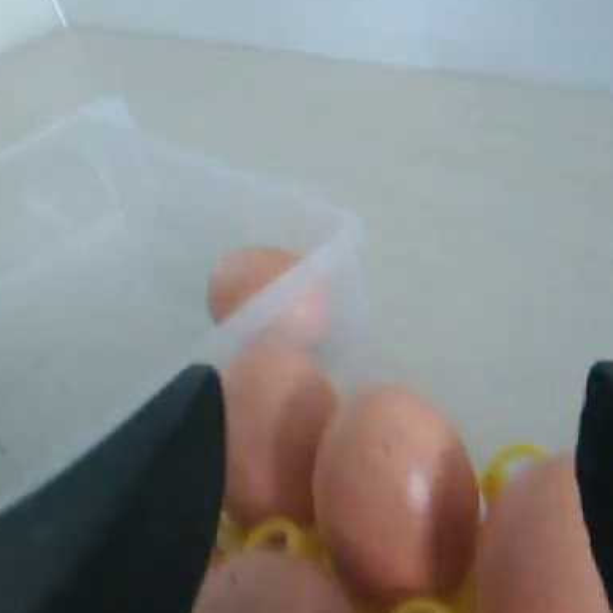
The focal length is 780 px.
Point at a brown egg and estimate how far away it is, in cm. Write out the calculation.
Position in the image: (395, 483)
Edges: (317, 514), (475, 475)
Span in pixels = √((475 - 317)² + (514 - 475)²) = 163 px
Real span ≈ 4.2 cm
Depth = focal length · real span / span in pixels = 780 · 4.2 / 163 = 20.1 cm
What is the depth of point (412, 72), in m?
0.574
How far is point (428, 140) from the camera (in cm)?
48.1
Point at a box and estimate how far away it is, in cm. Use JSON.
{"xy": [56, 265], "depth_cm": 44.2}
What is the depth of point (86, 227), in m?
0.464
